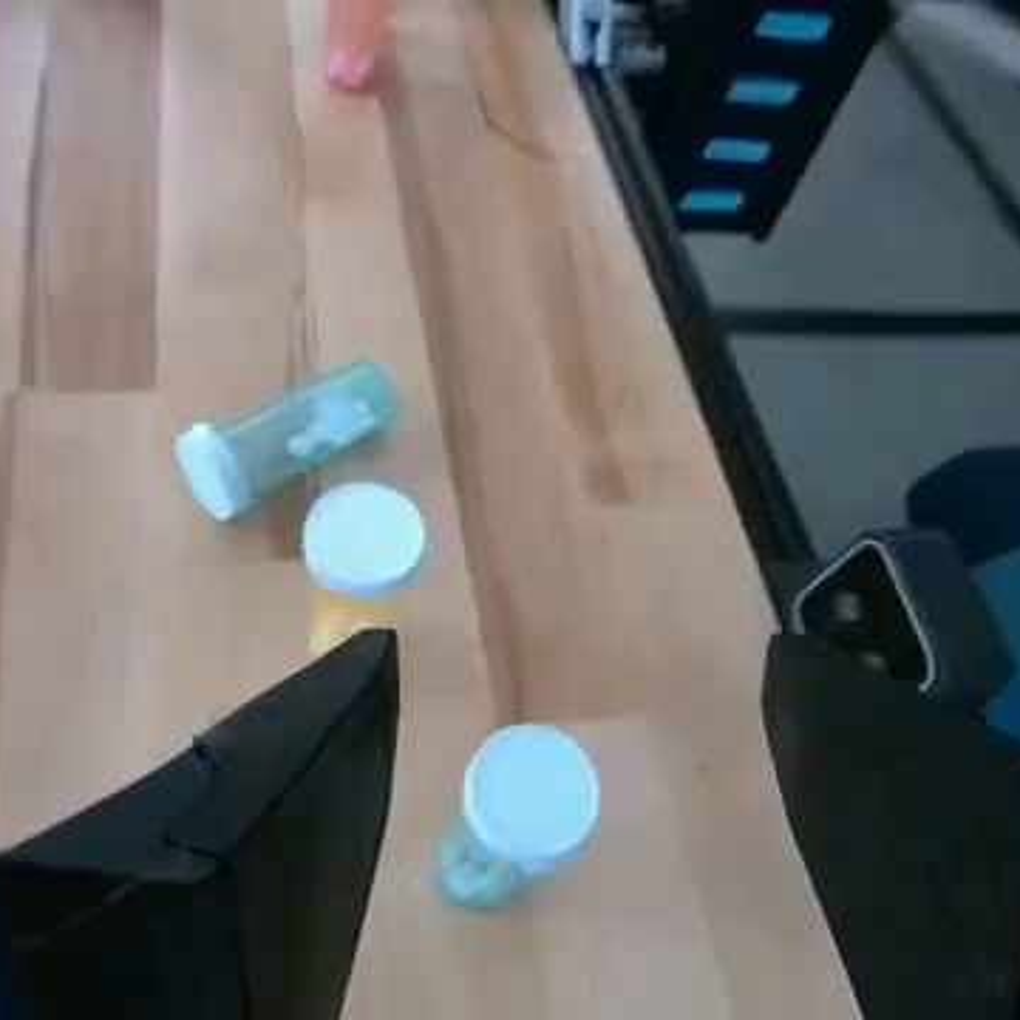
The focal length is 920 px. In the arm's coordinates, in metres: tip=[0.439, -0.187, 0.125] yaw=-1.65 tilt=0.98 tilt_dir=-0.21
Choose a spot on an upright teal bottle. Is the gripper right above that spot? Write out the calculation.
Upright teal bottle: at (517, 814)
Where the gripper would land: (492, 855)
Error right in the image ~ 0.004 m
Error up in the image ~ 0.007 m
Image right, in the arm's axes = (cos(yaw), sin(yaw)) = (cos(-1.65), sin(-1.65)) = (-0.079, -0.997)
Image up, in the arm's axes = (-sin(yaw), cos(yaw)) = (0.997, -0.079)
Move = error right * image right + error up * image up = 0.004 * (-0.079, -0.997) + 0.007 * (0.997, -0.079) = (0.007, -0.005) m
Goal = tip + move = (0.439, -0.187) + (0.007, -0.005) = (0.446, -0.192) m
Distance to move = sqrt(0.007**2 + (-0.005)**2) = 0.009 m
Lined up (within 0.02 m)? 0.009 < 0.02, so yes
